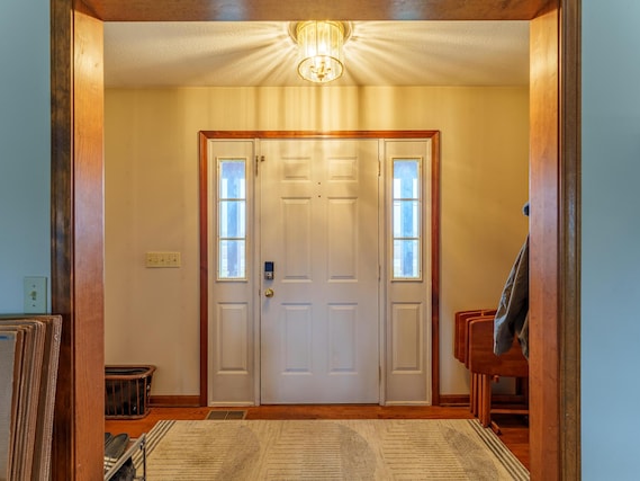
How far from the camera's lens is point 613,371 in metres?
0.97

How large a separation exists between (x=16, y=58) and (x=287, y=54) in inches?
61.1

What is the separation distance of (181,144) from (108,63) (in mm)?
665

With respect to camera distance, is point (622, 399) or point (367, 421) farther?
point (367, 421)

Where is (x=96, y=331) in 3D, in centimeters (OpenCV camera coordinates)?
(-71, 29, 110)

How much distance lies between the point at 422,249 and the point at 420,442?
1317 millimetres

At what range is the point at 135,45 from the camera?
2.10 meters

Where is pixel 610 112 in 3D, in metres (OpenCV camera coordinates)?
(0.82, -0.36, 0.97)

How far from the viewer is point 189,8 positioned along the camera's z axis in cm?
104

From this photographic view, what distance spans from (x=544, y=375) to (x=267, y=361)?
6.74 ft

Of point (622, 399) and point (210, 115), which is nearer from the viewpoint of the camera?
point (622, 399)

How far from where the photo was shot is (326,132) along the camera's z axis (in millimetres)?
2660

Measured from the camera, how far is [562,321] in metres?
0.97

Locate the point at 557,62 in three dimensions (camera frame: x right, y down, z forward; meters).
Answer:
(0.68, -0.51, 0.99)

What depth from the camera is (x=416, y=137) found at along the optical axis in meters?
2.67

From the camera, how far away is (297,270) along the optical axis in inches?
106

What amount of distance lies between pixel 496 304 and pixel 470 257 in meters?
0.42

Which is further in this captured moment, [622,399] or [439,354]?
[439,354]

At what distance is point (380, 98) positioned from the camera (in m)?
2.67

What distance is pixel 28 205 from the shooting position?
1.00 m

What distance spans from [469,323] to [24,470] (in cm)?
231
